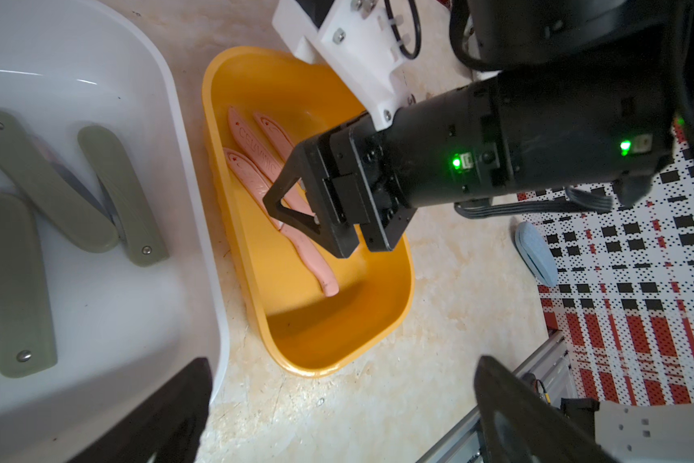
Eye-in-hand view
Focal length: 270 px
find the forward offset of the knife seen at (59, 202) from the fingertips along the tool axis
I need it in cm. 9.9 cm
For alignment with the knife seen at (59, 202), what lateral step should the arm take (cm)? 18.2 cm to the left
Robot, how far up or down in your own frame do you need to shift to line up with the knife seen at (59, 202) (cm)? 1.5 cm up
